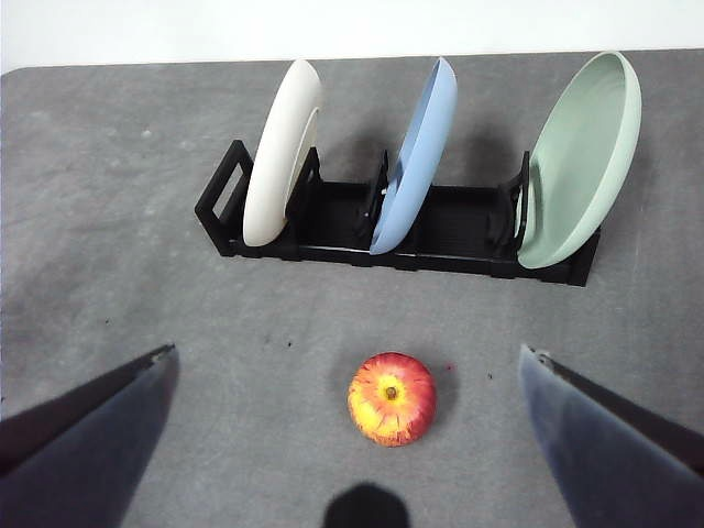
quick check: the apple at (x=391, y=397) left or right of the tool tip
right
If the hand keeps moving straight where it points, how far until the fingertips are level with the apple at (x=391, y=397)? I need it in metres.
~0.205m
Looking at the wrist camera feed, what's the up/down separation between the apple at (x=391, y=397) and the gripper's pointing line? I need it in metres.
down by 0.164m
